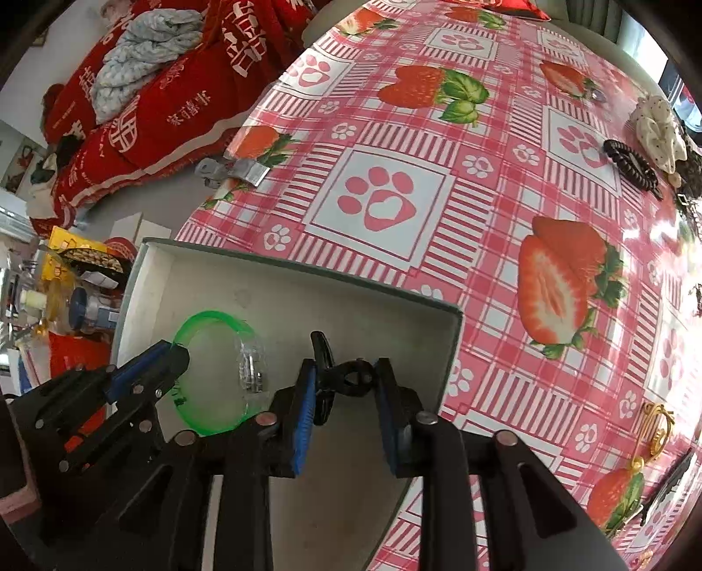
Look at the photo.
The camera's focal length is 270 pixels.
[request] Give me the range from the camera to point (486,109). Use cm.
[reply] 14.5 cm
[request] Compared with point (382,526), is point (276,230) farther from the camera?
[reply] yes
[request] Quick sanity check: point (273,89) more than 30 cm out from the camera?
[reply] no
[request] What's the straight distance from point (273,89) over to point (276,230)? Use cm.
[reply] 15.4 cm
[request] From this vantage point, how far off is point (208,201)? Use cm.
[reply] 19.3 cm
